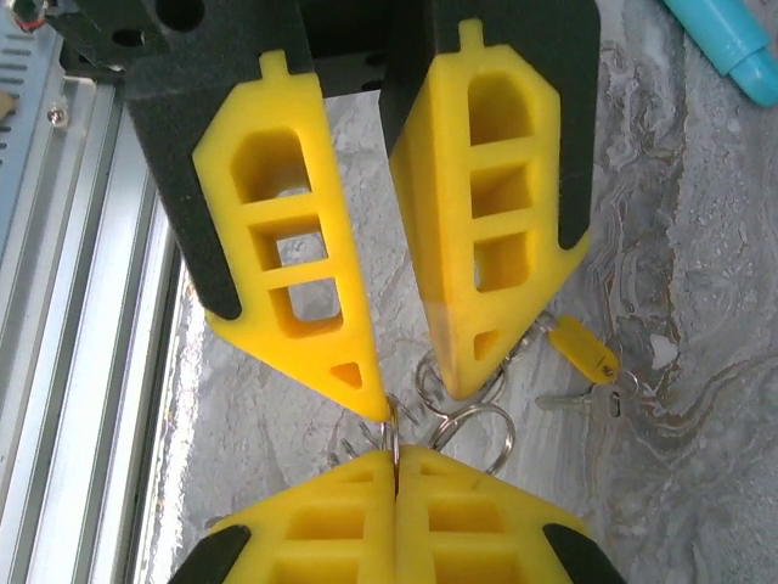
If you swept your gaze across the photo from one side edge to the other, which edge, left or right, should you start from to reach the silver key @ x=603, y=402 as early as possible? Right
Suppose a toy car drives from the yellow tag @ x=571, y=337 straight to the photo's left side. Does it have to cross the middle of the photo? Yes
